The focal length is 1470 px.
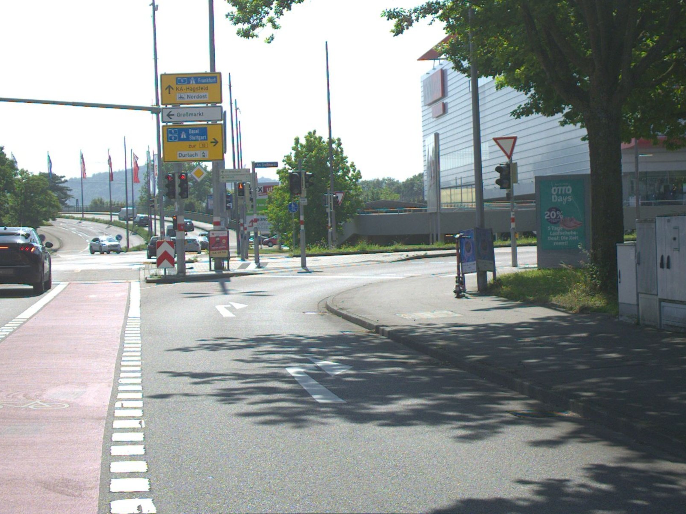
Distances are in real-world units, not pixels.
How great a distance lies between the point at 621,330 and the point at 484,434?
8.75 meters

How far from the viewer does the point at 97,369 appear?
53.2 feet

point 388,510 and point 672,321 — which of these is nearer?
point 388,510

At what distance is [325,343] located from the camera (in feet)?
65.2

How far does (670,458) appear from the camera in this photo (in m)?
9.78

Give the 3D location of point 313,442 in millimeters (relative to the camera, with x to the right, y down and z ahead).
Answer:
(-216, 1330, 10593)

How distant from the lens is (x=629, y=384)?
13.2 m

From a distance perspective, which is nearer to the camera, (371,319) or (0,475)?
(0,475)

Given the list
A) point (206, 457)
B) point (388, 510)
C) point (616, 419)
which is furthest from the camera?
point (616, 419)

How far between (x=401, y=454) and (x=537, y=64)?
16.8m

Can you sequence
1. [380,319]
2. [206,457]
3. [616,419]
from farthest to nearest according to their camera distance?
[380,319], [616,419], [206,457]

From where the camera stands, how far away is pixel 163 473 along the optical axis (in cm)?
929

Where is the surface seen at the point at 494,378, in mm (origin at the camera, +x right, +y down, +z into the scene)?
(1580, 1251, 15315)

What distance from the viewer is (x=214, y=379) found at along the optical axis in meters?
15.1

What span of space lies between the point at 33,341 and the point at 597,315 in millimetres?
8199

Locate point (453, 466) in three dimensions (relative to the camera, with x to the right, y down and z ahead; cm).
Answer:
(71, 134, 945)

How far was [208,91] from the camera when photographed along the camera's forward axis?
153ft

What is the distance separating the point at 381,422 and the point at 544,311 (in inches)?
487

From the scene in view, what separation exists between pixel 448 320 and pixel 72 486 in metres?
14.4

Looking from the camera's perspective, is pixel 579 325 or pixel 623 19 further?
pixel 623 19

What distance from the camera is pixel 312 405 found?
12661 millimetres

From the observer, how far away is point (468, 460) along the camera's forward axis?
9702 millimetres

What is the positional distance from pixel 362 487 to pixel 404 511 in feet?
2.71
